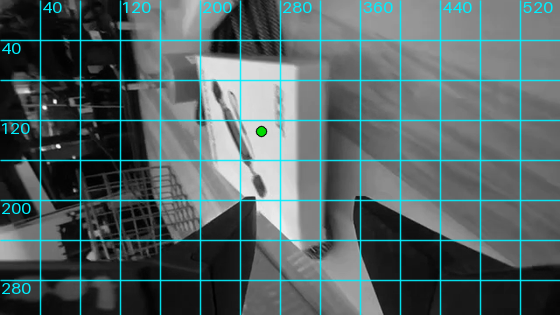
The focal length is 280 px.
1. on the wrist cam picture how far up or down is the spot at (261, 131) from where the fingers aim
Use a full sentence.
To bring the jaws onto the spot at (261, 131) vertically in the wrist view, the gripper should travel 0.9in up.
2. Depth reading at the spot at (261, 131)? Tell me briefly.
The spot at (261, 131) appears at a camera distance of 5.2in.
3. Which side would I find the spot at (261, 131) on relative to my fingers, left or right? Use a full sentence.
Relative to the end effector, the spot at (261, 131) falls on the left.
